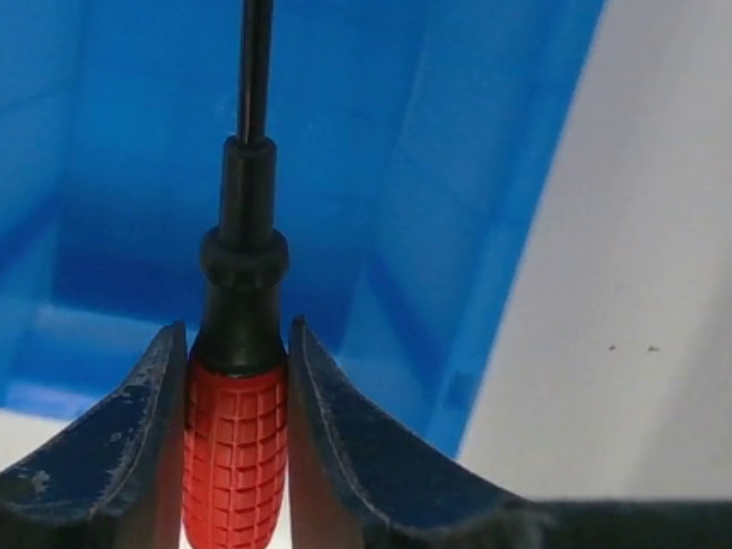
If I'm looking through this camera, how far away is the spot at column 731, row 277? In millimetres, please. About 335 millimetres.
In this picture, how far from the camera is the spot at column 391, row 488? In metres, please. About 0.075 metres.
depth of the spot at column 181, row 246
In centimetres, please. About 28.6 centimetres.
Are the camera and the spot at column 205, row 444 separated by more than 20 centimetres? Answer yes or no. No.
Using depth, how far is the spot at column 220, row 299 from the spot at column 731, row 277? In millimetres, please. About 273 millimetres.
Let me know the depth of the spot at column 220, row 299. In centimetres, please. About 12.7 centimetres.
